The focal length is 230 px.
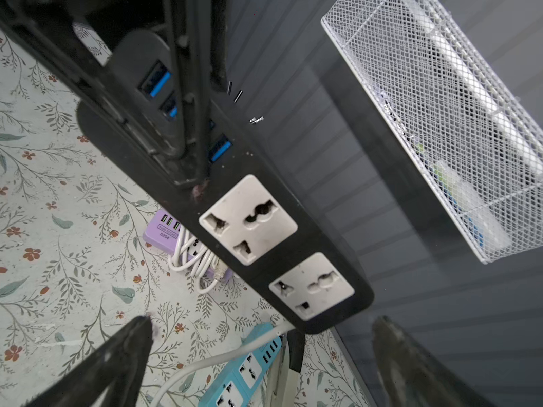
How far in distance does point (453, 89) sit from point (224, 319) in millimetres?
491

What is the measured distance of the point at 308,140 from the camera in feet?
1.749

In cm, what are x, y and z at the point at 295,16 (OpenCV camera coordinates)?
(5.2, -37.9, 49.0)

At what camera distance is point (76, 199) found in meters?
0.342

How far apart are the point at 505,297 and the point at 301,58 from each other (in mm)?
551

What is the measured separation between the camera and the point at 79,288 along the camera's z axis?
0.992ft

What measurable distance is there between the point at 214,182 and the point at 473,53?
0.432 metres

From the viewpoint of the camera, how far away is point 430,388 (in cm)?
6.6

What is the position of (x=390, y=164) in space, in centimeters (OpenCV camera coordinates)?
(22.4, -6.9, 43.9)

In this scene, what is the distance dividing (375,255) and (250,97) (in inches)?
18.83

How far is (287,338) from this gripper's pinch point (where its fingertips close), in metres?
0.382

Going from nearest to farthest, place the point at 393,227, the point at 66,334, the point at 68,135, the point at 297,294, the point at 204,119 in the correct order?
the point at 204,119, the point at 297,294, the point at 66,334, the point at 68,135, the point at 393,227

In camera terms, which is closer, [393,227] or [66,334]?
[66,334]

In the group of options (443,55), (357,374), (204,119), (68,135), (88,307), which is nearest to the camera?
(204,119)

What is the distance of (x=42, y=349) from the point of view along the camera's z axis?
0.259 metres

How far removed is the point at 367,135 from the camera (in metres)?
0.452

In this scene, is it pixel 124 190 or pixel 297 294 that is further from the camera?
pixel 124 190

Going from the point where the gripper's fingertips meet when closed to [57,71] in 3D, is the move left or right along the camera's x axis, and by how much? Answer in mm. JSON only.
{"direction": "left", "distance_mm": 62}

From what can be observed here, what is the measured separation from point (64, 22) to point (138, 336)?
0.332 feet

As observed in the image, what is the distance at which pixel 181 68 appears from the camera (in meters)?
0.068

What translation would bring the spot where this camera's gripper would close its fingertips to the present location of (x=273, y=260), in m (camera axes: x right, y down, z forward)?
(0.003, -0.023, 0.016)

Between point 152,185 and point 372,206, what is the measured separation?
1.510 ft

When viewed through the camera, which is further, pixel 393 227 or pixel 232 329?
pixel 393 227

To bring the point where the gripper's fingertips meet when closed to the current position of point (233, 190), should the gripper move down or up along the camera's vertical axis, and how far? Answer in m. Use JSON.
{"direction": "up", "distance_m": 0.054}

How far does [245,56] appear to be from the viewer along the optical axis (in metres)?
0.593

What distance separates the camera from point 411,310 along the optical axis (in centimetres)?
47.2

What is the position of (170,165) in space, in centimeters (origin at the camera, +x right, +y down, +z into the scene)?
(-3.9, -1.4, 8.7)
